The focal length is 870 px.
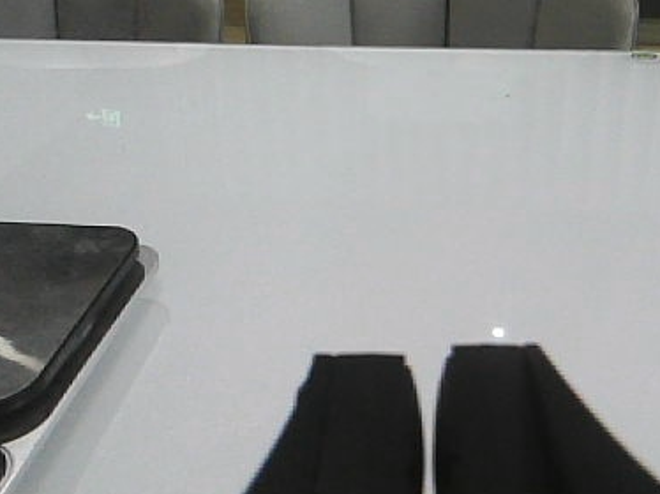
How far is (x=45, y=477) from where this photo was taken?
0.377m

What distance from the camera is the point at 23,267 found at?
1.472 feet

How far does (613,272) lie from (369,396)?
41.3 cm

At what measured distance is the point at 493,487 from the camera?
0.095 metres

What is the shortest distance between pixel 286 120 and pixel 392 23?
0.497 m

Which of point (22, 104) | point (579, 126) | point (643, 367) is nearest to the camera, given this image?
point (643, 367)

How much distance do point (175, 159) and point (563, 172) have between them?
284mm

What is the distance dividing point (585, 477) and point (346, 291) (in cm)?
40.1

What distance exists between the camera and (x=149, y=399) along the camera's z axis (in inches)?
16.42

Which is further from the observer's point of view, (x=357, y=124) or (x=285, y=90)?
(x=285, y=90)

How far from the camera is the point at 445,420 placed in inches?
4.28

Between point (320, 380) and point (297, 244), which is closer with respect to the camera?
point (320, 380)

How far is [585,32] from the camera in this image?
1022 millimetres

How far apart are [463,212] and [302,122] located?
198mm

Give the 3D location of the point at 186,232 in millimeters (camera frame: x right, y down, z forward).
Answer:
(-89, -10, 553)

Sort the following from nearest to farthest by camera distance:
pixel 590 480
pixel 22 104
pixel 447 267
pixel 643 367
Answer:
pixel 590 480 < pixel 643 367 < pixel 447 267 < pixel 22 104

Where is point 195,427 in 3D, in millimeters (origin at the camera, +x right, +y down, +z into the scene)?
(-59, 79, 399)

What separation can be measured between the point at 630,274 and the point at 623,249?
2.9 centimetres

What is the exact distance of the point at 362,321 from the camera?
1.520ft

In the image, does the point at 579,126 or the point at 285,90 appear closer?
the point at 579,126

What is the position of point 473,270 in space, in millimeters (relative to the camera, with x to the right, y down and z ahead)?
(83, 14, 501)

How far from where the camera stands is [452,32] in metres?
1.157

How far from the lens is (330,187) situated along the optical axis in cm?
60.0
